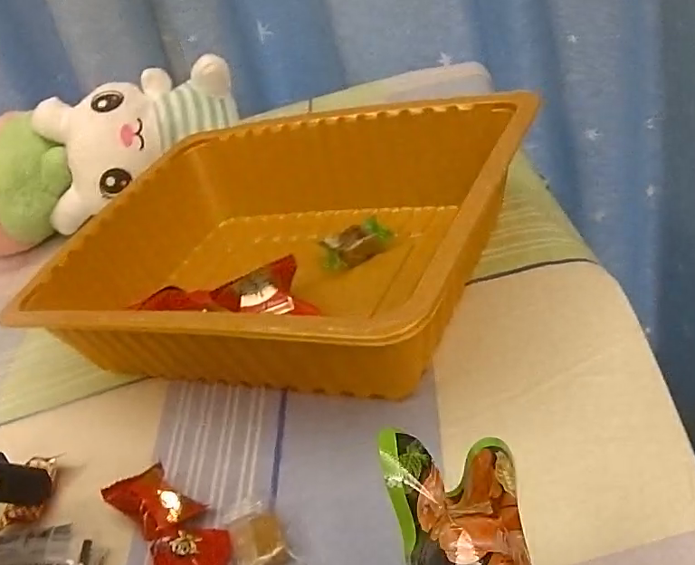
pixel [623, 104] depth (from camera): 82.0 cm
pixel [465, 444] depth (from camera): 27.3 cm
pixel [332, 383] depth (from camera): 30.6 cm
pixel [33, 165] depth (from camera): 57.2 cm
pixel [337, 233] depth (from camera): 44.3 cm
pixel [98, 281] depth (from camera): 42.1 cm
